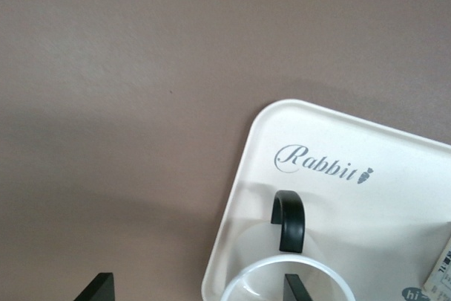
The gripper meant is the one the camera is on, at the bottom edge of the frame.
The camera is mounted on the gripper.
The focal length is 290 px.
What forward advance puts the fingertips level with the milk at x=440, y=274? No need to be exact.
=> Approx. 4 in.
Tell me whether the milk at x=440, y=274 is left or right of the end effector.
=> Right.
